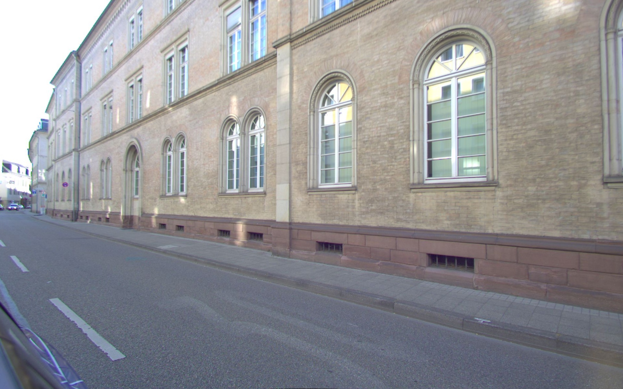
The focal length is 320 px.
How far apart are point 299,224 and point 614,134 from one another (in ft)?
20.7

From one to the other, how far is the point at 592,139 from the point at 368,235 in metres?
4.02

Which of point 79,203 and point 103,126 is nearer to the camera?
point 103,126

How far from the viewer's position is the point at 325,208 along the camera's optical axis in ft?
26.2

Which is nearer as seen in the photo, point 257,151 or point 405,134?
point 405,134

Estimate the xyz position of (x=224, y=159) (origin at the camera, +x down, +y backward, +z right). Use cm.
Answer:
(-124, -1205, -308)

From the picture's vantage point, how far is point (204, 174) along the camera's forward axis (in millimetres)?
12774

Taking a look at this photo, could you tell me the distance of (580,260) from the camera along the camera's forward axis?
15.1 feet

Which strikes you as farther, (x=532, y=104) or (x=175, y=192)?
(x=175, y=192)

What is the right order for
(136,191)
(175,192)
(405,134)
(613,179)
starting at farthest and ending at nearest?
(136,191) → (175,192) → (405,134) → (613,179)

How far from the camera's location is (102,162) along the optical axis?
23001mm

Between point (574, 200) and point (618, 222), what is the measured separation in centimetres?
55

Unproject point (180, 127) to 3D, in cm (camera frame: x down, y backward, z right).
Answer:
(-282, -1436, -558)

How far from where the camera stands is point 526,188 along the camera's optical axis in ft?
16.8

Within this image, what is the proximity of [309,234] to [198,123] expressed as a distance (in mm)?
7686

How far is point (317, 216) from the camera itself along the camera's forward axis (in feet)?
27.0

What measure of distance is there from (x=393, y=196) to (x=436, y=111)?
197cm

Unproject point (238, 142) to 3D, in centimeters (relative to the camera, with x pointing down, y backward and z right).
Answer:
(-182, -1185, -251)

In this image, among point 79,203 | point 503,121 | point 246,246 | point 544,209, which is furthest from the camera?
point 79,203

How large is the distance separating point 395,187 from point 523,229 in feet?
7.69

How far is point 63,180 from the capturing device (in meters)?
31.2

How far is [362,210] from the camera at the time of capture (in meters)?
7.25

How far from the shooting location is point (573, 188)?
4.72 meters
